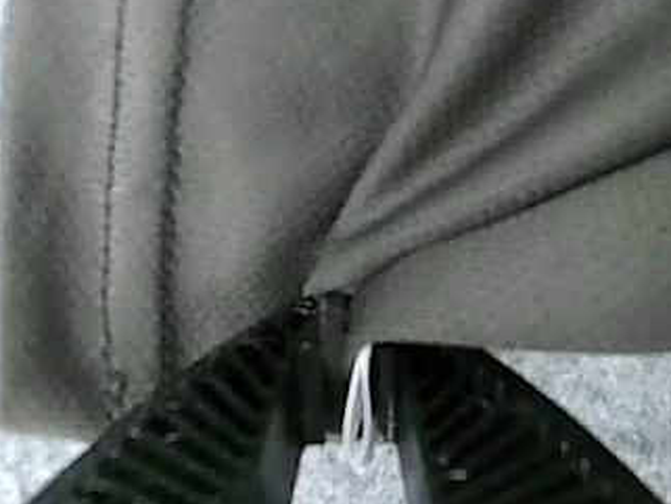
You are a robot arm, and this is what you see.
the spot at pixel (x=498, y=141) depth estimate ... 11 cm
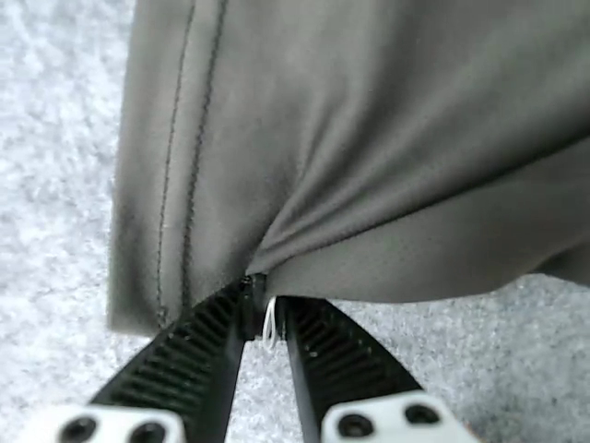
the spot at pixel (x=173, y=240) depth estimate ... 11 cm
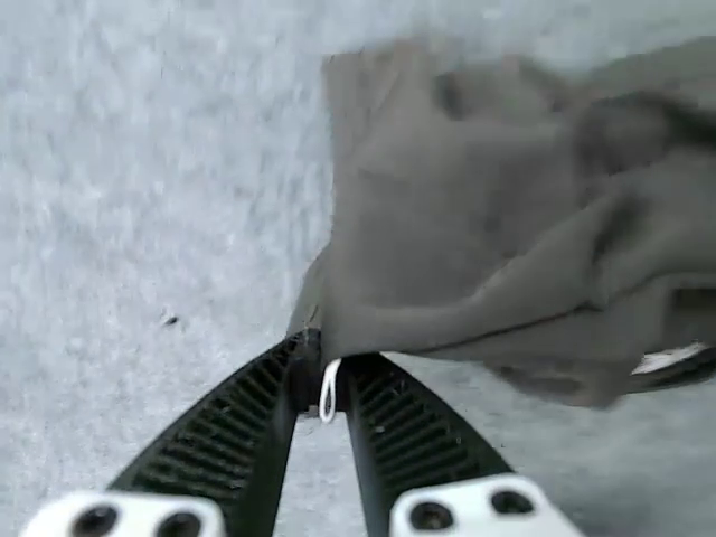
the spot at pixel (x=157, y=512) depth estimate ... 7 cm
